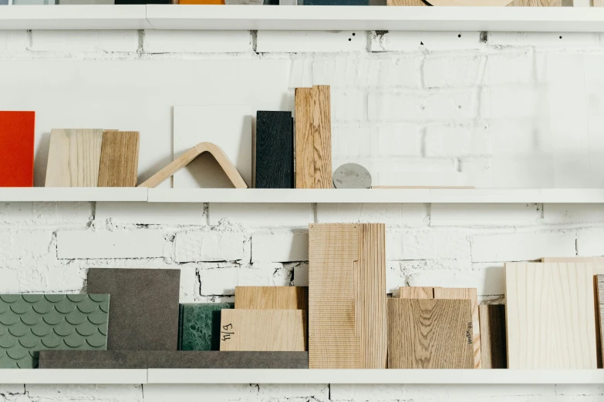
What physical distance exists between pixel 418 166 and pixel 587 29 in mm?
554

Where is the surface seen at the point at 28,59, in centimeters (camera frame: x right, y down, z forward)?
(-70, -36, 142)

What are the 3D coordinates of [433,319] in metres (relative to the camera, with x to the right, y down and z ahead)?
(0.29, 0.27, 1.25)

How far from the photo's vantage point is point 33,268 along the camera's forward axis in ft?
4.50

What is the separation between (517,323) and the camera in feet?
4.10

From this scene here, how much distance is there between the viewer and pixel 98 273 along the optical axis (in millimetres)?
1338

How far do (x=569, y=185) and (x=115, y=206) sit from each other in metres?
1.12

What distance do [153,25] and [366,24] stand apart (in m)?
0.53

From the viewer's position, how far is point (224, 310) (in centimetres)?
128

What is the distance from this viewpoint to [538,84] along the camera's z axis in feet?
4.63

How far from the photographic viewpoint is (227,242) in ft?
4.53

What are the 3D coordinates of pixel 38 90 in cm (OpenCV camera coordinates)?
(-66, -28, 141)

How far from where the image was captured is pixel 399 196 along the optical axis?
50.2 inches

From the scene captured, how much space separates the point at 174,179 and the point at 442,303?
69 cm

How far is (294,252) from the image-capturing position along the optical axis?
1375 millimetres

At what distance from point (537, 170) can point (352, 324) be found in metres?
0.60

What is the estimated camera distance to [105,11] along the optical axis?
1.33 meters

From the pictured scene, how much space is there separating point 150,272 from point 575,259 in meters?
1.01
